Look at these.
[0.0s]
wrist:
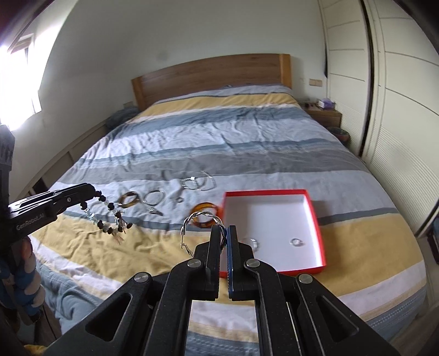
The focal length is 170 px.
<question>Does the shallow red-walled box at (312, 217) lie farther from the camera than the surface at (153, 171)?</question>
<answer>no</answer>
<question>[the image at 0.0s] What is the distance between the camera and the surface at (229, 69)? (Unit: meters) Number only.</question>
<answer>1.490</answer>
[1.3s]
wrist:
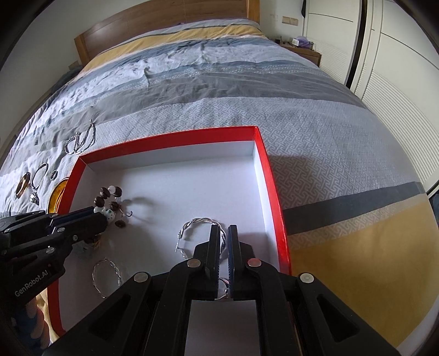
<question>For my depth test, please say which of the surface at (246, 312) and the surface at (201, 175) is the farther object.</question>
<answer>surface at (201, 175)</answer>
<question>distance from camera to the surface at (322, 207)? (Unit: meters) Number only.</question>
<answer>0.132</answer>
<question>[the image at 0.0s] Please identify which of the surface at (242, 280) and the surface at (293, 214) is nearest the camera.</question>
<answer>surface at (242, 280)</answer>
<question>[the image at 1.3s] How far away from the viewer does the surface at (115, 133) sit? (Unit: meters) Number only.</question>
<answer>0.210</answer>
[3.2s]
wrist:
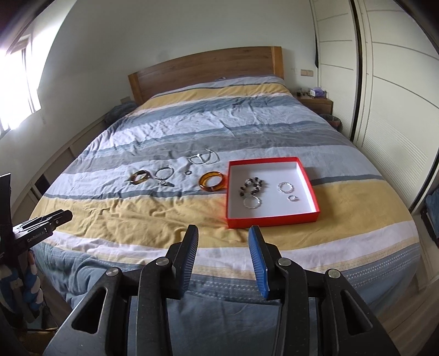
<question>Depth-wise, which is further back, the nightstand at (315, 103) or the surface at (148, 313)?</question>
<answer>nightstand at (315, 103)</answer>
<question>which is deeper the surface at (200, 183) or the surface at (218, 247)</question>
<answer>surface at (200, 183)</answer>
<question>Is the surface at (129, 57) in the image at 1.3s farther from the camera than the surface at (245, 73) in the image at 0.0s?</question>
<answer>no</answer>
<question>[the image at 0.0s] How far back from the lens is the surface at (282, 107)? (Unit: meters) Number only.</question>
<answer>1.165</answer>
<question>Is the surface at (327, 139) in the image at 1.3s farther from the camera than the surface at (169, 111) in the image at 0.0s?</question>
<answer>no</answer>
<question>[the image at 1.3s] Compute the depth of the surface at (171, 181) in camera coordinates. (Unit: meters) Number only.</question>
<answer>0.159</answer>
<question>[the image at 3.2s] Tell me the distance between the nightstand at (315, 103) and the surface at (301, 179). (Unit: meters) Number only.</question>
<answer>1.545</answer>
